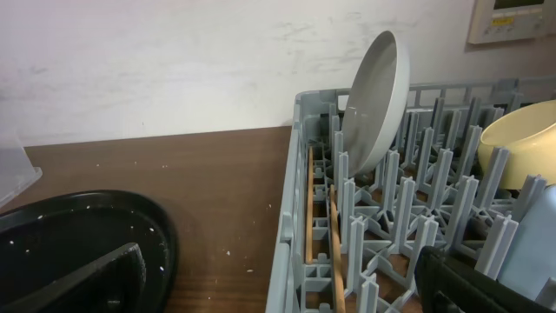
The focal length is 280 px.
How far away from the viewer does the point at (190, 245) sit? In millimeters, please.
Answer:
Approximately 340 millimeters.
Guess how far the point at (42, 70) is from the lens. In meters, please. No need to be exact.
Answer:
Approximately 0.59 meters.
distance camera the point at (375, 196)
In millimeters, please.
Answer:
Approximately 379 millimeters.
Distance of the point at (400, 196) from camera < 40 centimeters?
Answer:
Yes.
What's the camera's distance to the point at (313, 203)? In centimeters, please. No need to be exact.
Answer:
Approximately 37 centimeters.
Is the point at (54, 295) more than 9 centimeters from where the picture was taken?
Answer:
No.
